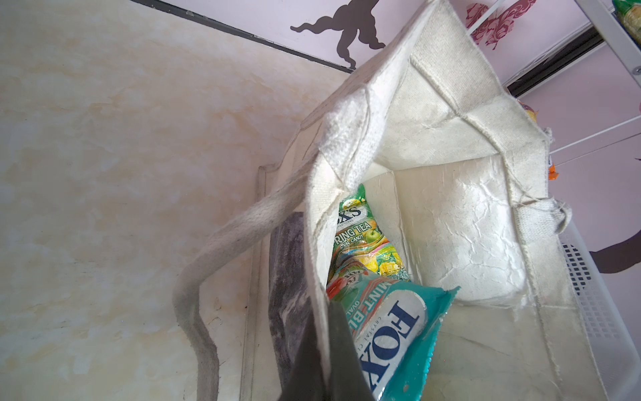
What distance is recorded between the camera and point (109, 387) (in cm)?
22.1

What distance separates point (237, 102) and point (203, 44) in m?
0.124

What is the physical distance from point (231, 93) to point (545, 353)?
0.520 metres

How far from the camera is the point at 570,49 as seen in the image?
620 mm

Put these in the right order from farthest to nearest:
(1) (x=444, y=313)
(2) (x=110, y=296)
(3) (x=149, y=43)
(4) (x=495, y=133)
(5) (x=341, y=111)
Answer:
(3) (x=149, y=43) > (2) (x=110, y=296) > (4) (x=495, y=133) > (1) (x=444, y=313) > (5) (x=341, y=111)

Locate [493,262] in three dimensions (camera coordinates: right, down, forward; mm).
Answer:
(184, 72, 244)

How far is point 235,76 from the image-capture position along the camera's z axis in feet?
1.359

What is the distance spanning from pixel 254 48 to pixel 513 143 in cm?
46.5

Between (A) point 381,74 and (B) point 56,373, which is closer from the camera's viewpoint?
(A) point 381,74

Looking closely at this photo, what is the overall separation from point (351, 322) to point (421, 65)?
179 mm

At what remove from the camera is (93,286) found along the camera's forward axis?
0.789 feet

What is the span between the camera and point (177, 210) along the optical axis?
0.979 feet

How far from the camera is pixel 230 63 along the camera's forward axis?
419 millimetres

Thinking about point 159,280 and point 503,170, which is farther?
point 159,280

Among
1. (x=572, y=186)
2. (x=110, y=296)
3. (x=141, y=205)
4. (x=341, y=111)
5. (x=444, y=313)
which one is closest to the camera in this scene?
(x=341, y=111)

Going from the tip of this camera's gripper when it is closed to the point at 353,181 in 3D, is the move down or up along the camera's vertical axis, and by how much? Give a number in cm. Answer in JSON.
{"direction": "up", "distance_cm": 5.5}

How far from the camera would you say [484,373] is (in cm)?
22.9

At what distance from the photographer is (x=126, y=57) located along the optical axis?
1.114 feet

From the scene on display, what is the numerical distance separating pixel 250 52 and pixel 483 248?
495 mm

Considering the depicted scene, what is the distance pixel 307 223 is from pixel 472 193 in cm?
22.3

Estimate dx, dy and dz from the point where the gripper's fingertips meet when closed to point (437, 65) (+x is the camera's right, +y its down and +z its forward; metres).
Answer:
(0.076, -0.128, 0.054)

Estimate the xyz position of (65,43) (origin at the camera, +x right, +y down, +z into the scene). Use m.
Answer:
(-0.358, -0.192, 0.311)

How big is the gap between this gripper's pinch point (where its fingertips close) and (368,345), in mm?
89

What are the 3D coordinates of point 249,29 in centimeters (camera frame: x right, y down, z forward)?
(-15.8, -32.3, 47.8)

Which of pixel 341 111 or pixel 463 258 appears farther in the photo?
pixel 463 258

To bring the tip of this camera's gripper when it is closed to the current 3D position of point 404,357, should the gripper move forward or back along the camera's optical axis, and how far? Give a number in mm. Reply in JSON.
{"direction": "forward", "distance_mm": 57}

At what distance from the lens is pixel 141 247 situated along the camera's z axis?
0.269 meters
